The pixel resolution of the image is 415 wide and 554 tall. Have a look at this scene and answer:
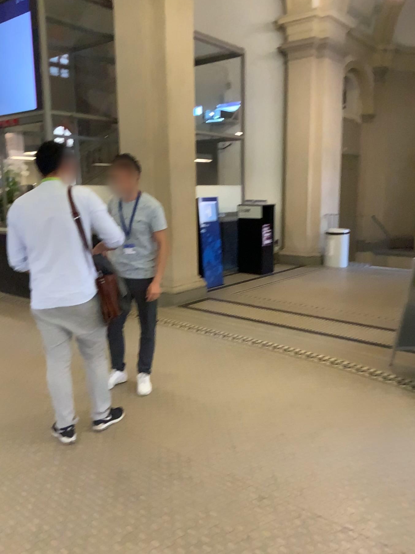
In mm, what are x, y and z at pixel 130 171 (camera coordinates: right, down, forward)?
(-541, -738, 3430)

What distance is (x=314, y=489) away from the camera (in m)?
2.51

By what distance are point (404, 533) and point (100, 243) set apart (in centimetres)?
215

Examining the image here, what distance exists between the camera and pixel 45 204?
2.75 m

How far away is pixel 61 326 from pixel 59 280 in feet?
0.94

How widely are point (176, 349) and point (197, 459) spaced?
196 cm

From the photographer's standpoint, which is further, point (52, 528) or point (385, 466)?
point (385, 466)

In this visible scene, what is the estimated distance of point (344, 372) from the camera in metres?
4.07

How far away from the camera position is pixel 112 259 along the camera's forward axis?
3355mm

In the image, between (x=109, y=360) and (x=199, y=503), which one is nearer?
(x=199, y=503)

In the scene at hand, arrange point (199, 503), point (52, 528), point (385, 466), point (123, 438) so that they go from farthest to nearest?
point (123, 438), point (385, 466), point (199, 503), point (52, 528)

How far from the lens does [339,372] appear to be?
4069 mm

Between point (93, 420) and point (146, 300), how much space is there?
0.93 meters

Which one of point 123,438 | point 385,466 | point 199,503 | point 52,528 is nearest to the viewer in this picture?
point 52,528

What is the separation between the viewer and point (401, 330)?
4.37 metres

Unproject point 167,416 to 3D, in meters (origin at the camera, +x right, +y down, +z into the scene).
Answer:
(-0.27, 0.95, 3.34)

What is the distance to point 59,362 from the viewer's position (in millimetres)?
2973

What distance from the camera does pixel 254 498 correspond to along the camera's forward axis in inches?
96.2

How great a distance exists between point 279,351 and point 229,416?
1.35m

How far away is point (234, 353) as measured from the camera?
456cm

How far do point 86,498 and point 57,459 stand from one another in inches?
17.7

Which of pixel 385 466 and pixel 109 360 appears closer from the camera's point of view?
pixel 385 466

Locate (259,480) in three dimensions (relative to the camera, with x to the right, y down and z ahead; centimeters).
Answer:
(28, 108, 259)
